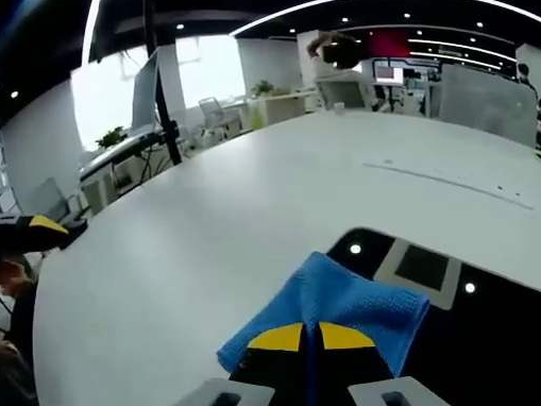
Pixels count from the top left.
Prompt: what depth is the dark tripod pole @ (163, 107) at
(in metres) Digits only.
Response: 0.658

Prompt: Let me know the depth of the white table @ (212, 230). (in metres) Digits only.
Response: 0.253

Prompt: Is the point at (299, 144) more remote from the camera than the blue cleaning cloth @ (344, 304)?
Response: Yes.

Prompt: How far into the scene is the point at (377, 39), counting from the camera? (in metres) Digits only.
Response: 1.958

Prompt: Is the point at (273, 103) in excess of 6 m from the lens?
Response: No.

Prompt: What's the range from the camera to the point at (230, 131)? (in metres) Digits only.
Response: 4.110

Prompt: Determine whether the point at (115, 287) is positioned at a distance of less than 0.08 m from the camera.
Response: No.

